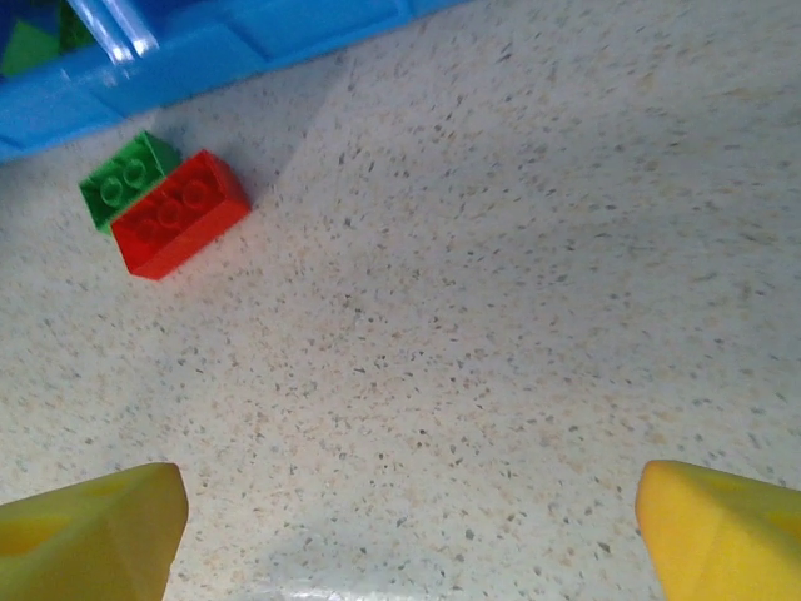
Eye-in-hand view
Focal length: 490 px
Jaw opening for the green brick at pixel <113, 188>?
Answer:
Approx. 2.5 centimeters.
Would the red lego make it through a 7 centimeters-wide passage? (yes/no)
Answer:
Yes.
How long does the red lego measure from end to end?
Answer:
Approx. 6.7 centimeters.
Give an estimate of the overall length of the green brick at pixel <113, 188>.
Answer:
Approx. 5.2 centimeters.
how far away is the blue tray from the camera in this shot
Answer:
Approx. 20.0 centimeters.
